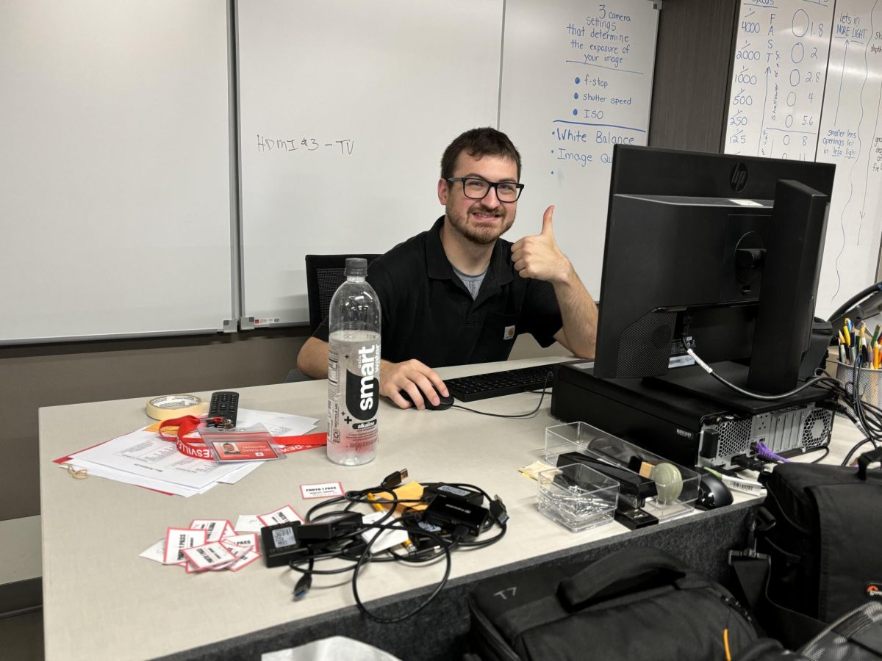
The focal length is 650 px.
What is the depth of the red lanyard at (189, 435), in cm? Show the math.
Edge pixels: (158, 424), (214, 458)
Actual size across the view ~ 10.9 cm
Apparent size = sqrt((214 - 158)**2 + (458 - 424)**2) = 66 px
Depth = focal length * actual size / apparent size = 650 * 10.9 / 66 = 107.3 cm
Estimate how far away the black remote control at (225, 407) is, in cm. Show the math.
Edge pixels: (223, 391), (223, 428)
Actual size across the view ~ 7.0 cm
Apparent size = 428 - 391 = 37 px
Depth = focal length * actual size / apparent size = 650 * 7.0 / 37 = 123.0 cm
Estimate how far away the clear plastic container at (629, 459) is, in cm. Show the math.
Edge pixels: (544, 433), (697, 500)
Actual size across the view ~ 25.8 cm
Apparent size = sqrt((697 - 544)**2 + (500 - 433)**2) = 167 px
Depth = focal length * actual size / apparent size = 650 * 25.8 / 167 = 100.4 cm
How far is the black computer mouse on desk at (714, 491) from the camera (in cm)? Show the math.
Edge pixels: (708, 471), (708, 510)
Actual size across the view ~ 5.5 cm
Apparent size = 510 - 471 = 39 px
Depth = focal length * actual size / apparent size = 650 * 5.5 / 39 = 91.7 cm
